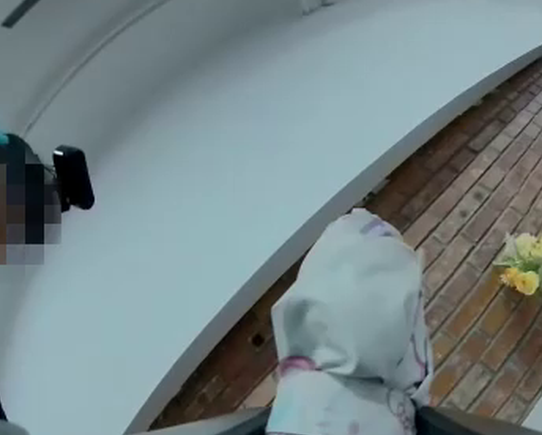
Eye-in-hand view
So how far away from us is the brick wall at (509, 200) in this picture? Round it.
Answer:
The camera is separated from the brick wall at (509, 200) by 18 in.
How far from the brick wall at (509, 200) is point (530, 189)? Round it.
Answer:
Point (530, 189) and the brick wall at (509, 200) sit about 4 in from each other.
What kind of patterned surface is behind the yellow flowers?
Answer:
Brickwork
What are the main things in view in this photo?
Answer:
Pale patterned fabric, yellow flowers, brickwork, a smooth pale surface, a partly visible person with a blurred face, and a small black device
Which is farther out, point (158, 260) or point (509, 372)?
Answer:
Seen from the camera, of point (158, 260) and point (509, 372) the further one is point (158, 260).
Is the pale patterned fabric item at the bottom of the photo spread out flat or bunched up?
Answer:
Bunched up
